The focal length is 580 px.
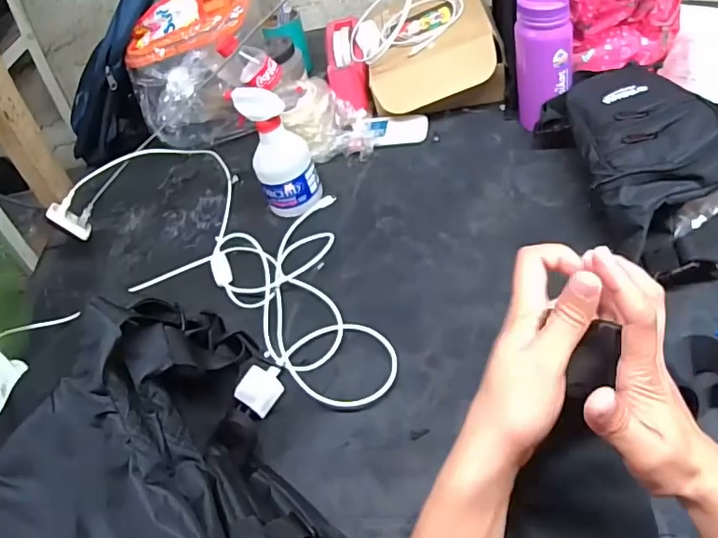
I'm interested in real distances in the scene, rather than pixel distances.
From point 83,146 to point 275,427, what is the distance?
0.711 metres

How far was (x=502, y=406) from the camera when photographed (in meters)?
0.268

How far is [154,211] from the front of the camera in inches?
35.42

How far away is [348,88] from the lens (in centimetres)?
87.1

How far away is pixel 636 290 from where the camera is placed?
26.6cm

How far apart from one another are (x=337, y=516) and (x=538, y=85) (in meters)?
0.597

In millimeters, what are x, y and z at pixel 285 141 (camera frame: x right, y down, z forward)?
(-103, -166, 749)

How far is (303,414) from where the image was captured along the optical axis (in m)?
0.602

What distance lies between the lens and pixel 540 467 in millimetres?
389

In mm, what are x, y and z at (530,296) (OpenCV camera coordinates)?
(92, 15, 299)

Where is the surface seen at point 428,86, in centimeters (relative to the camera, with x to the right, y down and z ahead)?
(9.4, -27.4, 83.2)

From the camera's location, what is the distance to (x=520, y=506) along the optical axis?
36.8 cm

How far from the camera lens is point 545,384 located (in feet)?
0.854

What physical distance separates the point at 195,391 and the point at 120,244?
0.453m

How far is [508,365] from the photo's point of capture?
27.1 cm

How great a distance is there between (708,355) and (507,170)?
1.259ft
